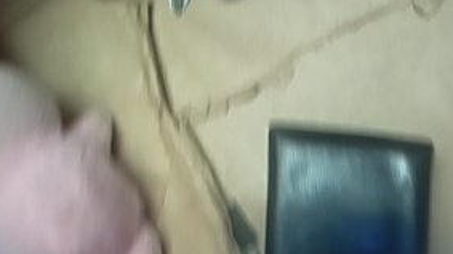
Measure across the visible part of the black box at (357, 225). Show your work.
Physical size ≈ 4.2 cm
Endpoints: (266, 222), (428, 228)
Apparent size = √((428 − 266)² + (228 − 222)²) = 162 px
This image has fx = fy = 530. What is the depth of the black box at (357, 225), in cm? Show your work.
Distance = focal length × physical size / apparent size = 530 × 4.2 / 162 = 13.7 cm
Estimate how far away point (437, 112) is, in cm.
15.2
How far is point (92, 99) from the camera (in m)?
0.171
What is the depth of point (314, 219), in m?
0.138
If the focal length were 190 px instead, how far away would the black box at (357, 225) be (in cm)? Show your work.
Distance = focal length × physical size / apparent size = 190 × 4.2 / 162 = 4.9 cm
